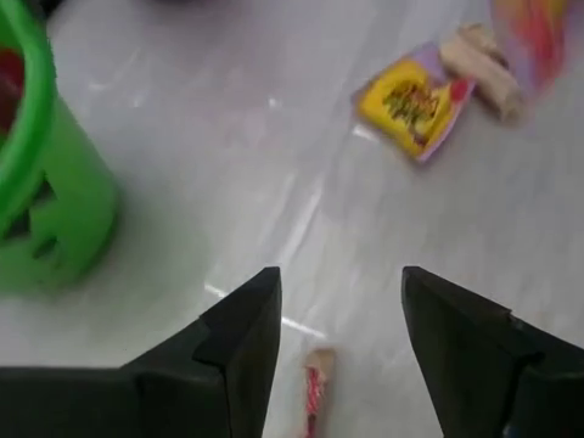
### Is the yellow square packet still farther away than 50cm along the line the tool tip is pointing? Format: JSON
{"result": false}

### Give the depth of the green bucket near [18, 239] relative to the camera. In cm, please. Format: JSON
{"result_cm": 18.0}

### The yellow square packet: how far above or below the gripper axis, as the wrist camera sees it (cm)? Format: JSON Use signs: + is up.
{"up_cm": 4.1}

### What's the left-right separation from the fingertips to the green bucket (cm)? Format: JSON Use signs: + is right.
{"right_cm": -14.2}

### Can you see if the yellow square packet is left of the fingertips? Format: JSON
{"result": false}

